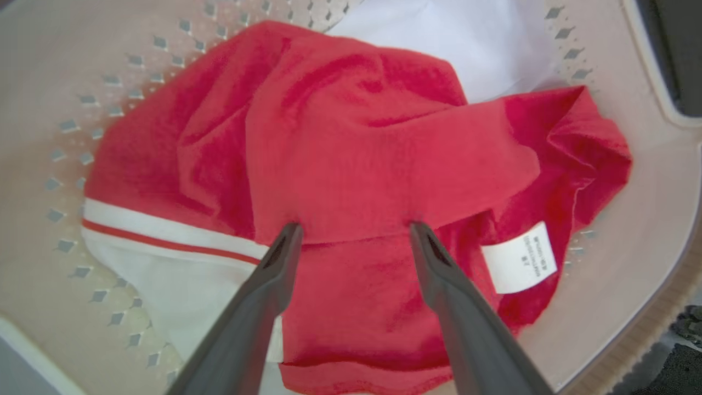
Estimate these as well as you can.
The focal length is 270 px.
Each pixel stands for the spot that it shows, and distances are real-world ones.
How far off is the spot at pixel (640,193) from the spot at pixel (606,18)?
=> That's roughly 9.3 centimetres.
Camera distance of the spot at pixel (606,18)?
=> Close to 12.2 centimetres.
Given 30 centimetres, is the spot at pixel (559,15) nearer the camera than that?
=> Yes
